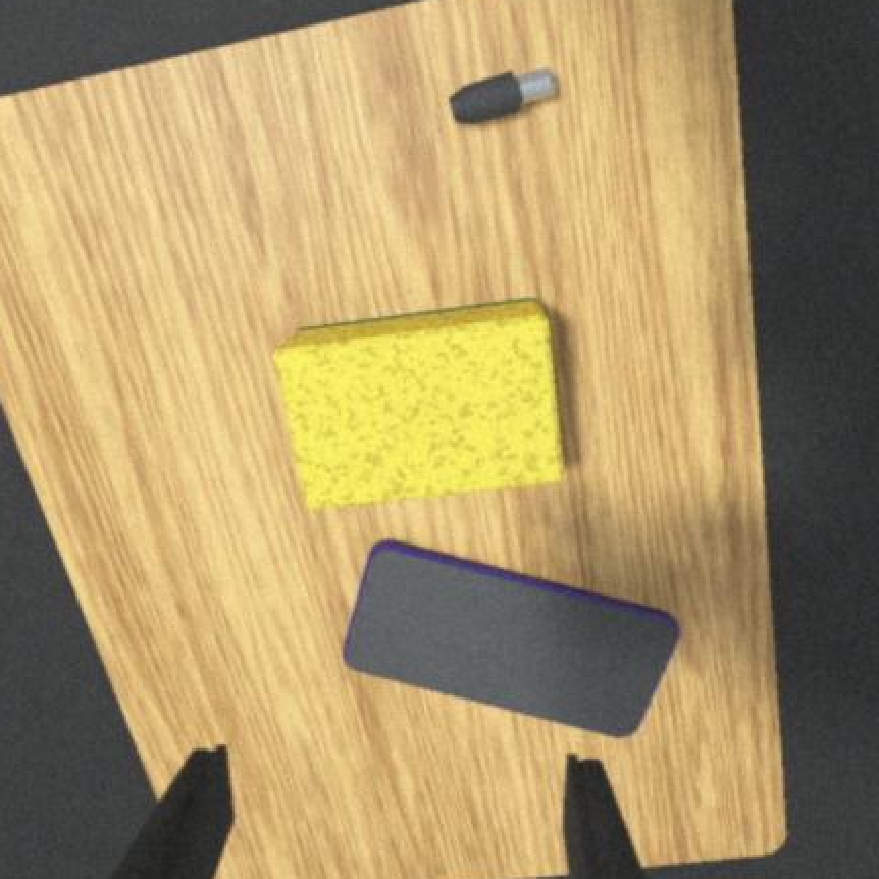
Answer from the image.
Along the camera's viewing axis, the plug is 26 centimeters out.
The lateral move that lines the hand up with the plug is 2 centimeters right.
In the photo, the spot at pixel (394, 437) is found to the left of the gripper.
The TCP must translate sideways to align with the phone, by 3 centimeters right.
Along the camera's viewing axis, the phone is 34 centimeters out.
